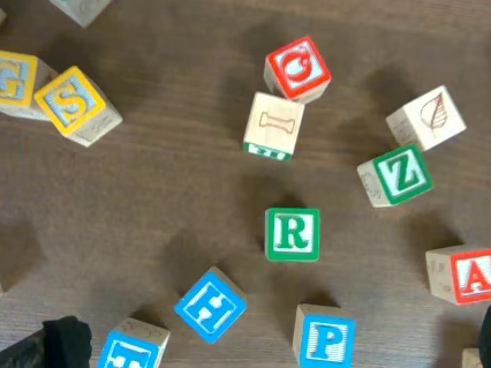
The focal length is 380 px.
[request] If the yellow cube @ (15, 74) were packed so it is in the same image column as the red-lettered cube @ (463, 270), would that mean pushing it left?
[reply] No.
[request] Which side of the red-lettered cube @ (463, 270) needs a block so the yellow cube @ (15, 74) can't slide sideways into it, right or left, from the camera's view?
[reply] Left.
